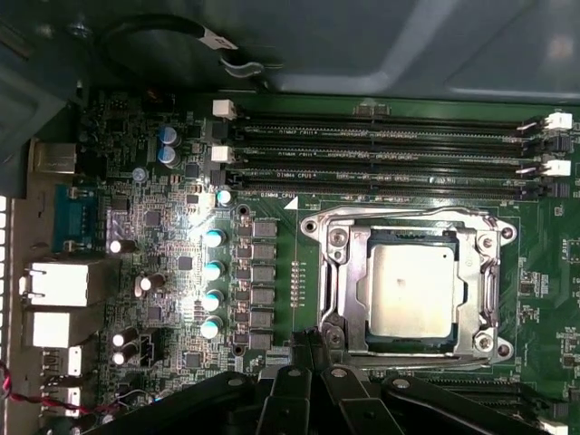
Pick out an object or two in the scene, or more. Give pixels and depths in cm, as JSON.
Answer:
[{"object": "green motherboard", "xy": [182, 227], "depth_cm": 17.1}, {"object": "thin metal rod", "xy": [426, 362], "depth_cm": 16.8}, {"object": "cpu cover", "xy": [476, 282], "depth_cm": 16.4}]

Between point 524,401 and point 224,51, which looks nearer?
point 224,51

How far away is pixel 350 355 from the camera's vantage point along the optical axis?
166mm

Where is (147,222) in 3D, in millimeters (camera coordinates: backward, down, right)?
(-170, -1, -67)

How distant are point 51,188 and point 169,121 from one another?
0.195 feet

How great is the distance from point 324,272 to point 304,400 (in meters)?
0.078

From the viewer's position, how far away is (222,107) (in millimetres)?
153

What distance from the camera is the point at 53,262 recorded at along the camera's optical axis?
0.144 meters

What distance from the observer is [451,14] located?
10.8 cm

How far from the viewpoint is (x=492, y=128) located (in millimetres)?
168

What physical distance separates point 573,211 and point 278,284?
5.75 inches

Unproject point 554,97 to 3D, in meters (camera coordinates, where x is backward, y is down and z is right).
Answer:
(-0.165, -0.059, 0.123)

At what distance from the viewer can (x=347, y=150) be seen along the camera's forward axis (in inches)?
6.70

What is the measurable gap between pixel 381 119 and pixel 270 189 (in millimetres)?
61

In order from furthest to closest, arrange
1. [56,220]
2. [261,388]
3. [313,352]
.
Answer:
[56,220]
[313,352]
[261,388]

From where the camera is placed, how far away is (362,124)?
0.550 ft

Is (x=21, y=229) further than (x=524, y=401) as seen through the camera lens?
No

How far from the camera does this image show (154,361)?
16.2 cm
